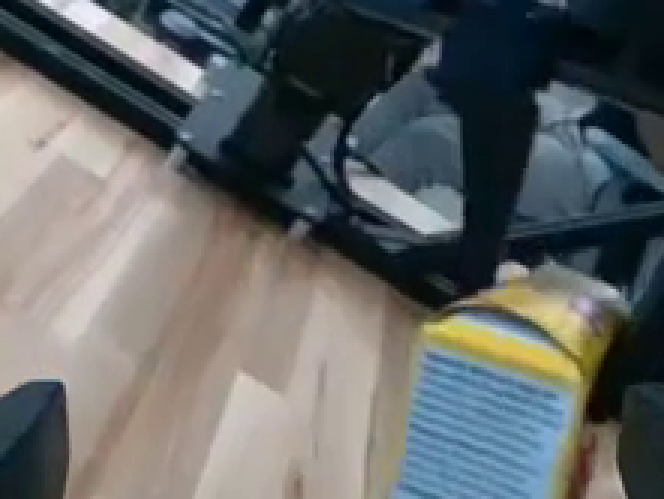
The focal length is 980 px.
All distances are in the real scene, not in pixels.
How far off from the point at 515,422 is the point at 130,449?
0.290m

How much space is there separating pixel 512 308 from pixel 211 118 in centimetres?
55.8

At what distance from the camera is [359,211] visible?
78.4cm

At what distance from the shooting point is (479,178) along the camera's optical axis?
25.1 cm

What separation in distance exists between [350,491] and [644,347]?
31.7 cm

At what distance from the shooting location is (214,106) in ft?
2.538

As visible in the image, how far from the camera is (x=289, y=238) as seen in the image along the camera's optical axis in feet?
2.424

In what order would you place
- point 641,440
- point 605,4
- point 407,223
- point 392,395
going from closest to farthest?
point 641,440 → point 605,4 → point 392,395 → point 407,223

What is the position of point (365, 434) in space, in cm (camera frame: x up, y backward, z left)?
(-11.2, -59.1, -1.9)

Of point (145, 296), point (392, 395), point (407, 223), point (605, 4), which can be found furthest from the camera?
point (407, 223)

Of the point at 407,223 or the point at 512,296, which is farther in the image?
the point at 407,223

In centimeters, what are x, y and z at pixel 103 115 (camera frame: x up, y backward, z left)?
(10.1, -72.8, 17.4)

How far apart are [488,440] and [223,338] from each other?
1.232 feet

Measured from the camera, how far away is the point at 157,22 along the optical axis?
2.639 m

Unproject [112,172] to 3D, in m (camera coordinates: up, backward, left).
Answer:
(0.053, -0.669, 0.153)

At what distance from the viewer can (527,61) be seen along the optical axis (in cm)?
23.9

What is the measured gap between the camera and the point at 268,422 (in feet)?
1.796

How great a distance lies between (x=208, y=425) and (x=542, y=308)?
31.4 cm

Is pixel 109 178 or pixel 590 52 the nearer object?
pixel 590 52

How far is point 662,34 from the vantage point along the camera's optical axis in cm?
22.3

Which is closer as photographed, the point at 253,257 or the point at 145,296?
the point at 145,296

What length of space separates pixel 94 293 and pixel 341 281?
229 millimetres

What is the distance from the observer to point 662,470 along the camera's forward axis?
0.099m
